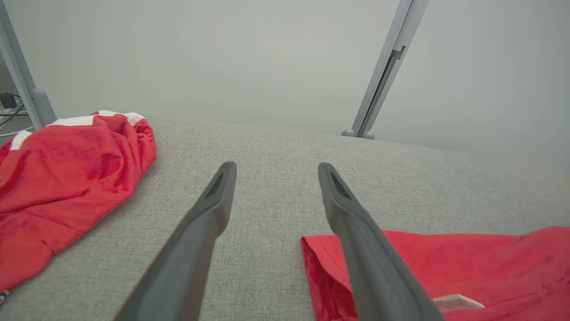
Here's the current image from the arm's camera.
What is the distance between the camera and pixel column 428, row 56?
Options: 58 cm | 28 cm
Answer:
58 cm
What distance is pixel column 236, row 24 from the camera at?
Options: 36 cm | 54 cm
Answer:
54 cm
If I'm looking through this camera, how far away is pixel column 327, row 272?
Options: 5 cm | 9 cm | 16 cm | 3 cm
Answer:
16 cm
dist pixel column 346, row 224 to pixel column 327, row 272?
Options: 43 cm | 85 cm | 22 cm | 11 cm
Answer:
11 cm
